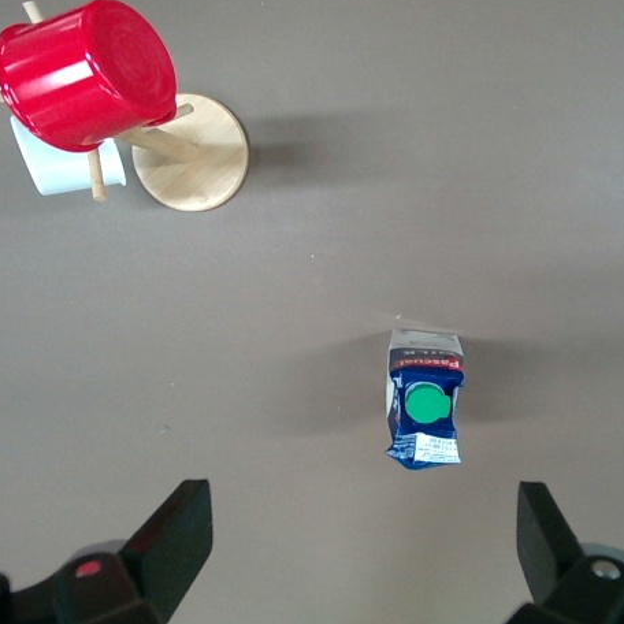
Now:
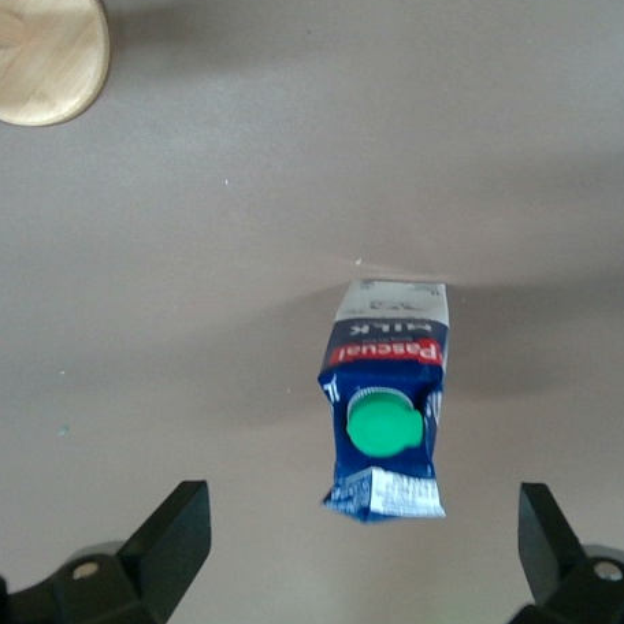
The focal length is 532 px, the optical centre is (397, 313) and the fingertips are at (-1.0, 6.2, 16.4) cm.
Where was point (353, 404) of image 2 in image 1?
[409, 390]
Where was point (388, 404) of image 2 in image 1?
[431, 391]
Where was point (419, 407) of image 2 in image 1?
[448, 394]
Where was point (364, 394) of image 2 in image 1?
[416, 385]
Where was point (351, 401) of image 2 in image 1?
[408, 389]
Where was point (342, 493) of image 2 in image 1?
[398, 445]
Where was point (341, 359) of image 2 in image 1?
[402, 365]
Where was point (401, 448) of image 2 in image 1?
[437, 418]
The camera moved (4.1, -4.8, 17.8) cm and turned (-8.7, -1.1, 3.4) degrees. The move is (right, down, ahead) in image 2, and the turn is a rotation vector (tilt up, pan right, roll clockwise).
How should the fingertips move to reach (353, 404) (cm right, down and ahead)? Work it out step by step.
Match in image 1: (409, 390)
Lens distortion: small
Without the rotation = (409, 390) rotated by (8.7, 1.1, -3.4) degrees = (421, 308)
Disparity in y = 308 - 404 = -96 px
Pixels from centre = 308 - 313 = -5 px
Depth = (focal length * move down - pixels from centre * move ahead) / disparity = (532 * (-4.8) - (-5) * 17.8) / (-96) = (-2553.6 - (-89)) / (-96) = -2464.6 / (-96) = 25.7 cm
Right of the camera = (x - centre x) * depth / focal length = (353 - 397) * 25.7 / 532 = -2.1 cm
Down from the camera = (y - centre y) * depth / focal length = (404 - 313) * 25.7 / 532 = 4.4 cm
From the fingertips = (right, down, depth) - fingertips = (-2.1, 4.4, 25.7) - (-1.0, 6.2, 16.4) = (-1.1, -1.8, 9.3) cm
Is that point where the fingertips would close? no
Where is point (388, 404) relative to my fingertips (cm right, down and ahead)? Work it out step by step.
Match in image 1: (431, 391)
Lens distortion: small
Without the rotation = (431, 391) rotated by (8.7, 1.1, -3.4) degrees = (443, 307)
Disparity in y = 307 - 404 = -97 px
Pixels from centre = 307 - 313 = -6 px
Depth = (focal length * move down - pixels from centre * move ahead) / disparity = (532 * (-4.8) - (-6) * 17.8) / (-97) = (-2553.6 - (-106.8)) / (-97) = -2446.8 / (-97) = 25.2 cm
Right of the camera = (x - centre x) * depth / focal length = (388 - 397) * 25.2 / 532 = -0.4 cm
Down from the camera = (y - centre y) * depth / focal length = (404 - 313) * 25.2 / 532 = 4.3 cm
From the fingertips = (right, down, depth) - fingertips = (-0.4, 4.3, 25.2) - (-1.0, 6.2, 16.4) = (0.6, -1.9, 8.8) cm
Is that point where the fingertips would close? no
